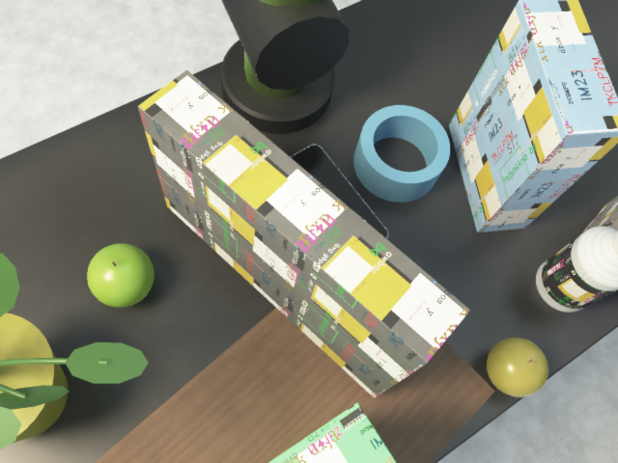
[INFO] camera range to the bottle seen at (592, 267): 57.4 centimetres.
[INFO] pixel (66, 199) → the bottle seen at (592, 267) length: 56.4 centimetres.
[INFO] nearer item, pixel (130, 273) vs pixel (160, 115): Pixel (160, 115).
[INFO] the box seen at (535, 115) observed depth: 54.1 centimetres.
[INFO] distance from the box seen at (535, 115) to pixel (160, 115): 33.8 centimetres.
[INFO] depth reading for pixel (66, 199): 65.7 centimetres.
